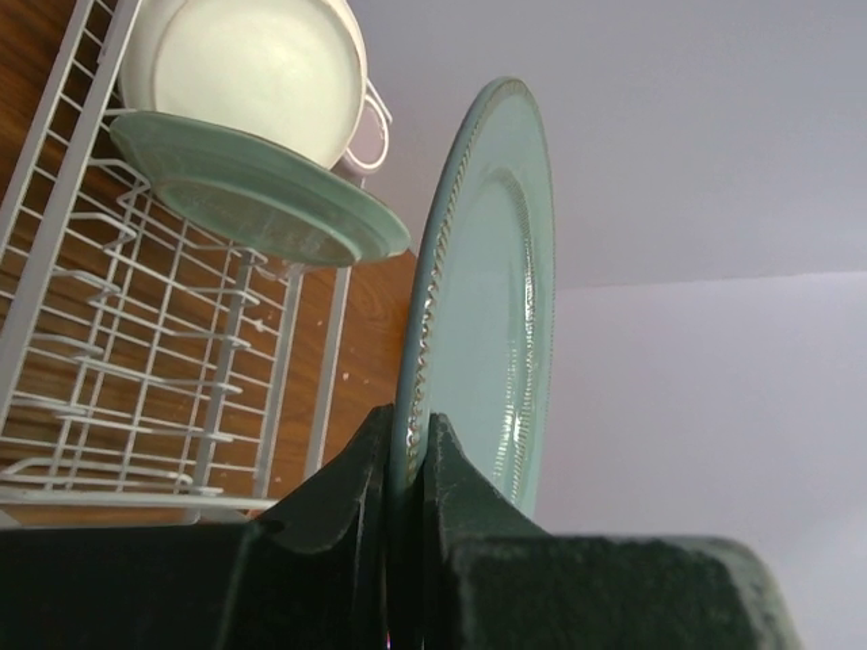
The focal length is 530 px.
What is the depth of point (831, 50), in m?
0.494
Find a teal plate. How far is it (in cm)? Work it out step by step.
Position in the image: (245, 188)
Edges: (111, 135), (401, 251)
Size in pixels = √((401 − 111)² + (251 − 135)²) = 312 px
True size ≈ 18.8 cm
Depth = focal length × true size ÷ size in pixels = 530 × 18.8 ÷ 312 = 31.9 cm
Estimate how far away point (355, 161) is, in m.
0.496
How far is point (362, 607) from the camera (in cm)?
6.9
